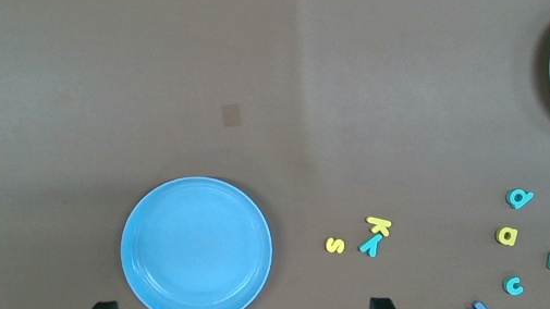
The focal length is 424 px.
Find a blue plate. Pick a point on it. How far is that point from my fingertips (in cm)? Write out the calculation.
Where the fingertips would meet: pixel (247, 307), depth ~ 16.4 cm
Blue plate: pixel (196, 249), depth ~ 57.2 cm
Forward = object depth - fingertip depth = 57.2 - 16.4 = 40.8 cm
Right of the fingertips ~ -9.4 cm
Down from the fingertips ~ 7.5 cm
Distance = sqrt(forward**2 + right**2 + down**2) = sqrt(40.8**2 + (-9.4)**2 + 7.5**2) = 42.5 cm
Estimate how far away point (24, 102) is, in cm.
56.4
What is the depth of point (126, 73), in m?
0.567
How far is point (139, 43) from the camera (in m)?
0.566
